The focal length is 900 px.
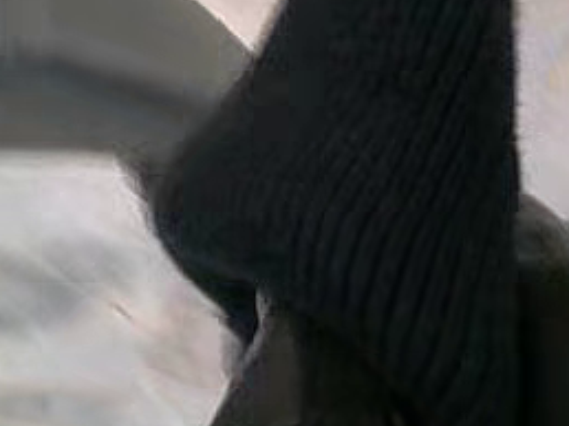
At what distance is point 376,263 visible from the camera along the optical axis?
0.060 meters

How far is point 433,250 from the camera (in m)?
0.061

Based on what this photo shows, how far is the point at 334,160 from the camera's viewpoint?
0.065m

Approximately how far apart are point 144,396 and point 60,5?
62.8 cm

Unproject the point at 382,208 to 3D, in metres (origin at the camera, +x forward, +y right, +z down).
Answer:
(0.062, 0.007, 0.000)

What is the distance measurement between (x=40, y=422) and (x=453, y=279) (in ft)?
2.934

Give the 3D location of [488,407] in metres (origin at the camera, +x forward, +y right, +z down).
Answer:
(0.060, 0.014, 0.013)

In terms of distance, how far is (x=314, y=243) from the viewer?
6.2cm

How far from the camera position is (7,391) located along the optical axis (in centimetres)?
91.4

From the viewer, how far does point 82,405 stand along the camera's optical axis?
88.7cm

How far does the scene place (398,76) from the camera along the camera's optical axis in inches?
2.56

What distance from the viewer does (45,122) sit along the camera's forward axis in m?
0.323

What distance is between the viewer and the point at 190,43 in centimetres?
34.5

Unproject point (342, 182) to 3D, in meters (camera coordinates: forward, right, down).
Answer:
(0.064, 0.004, -0.002)
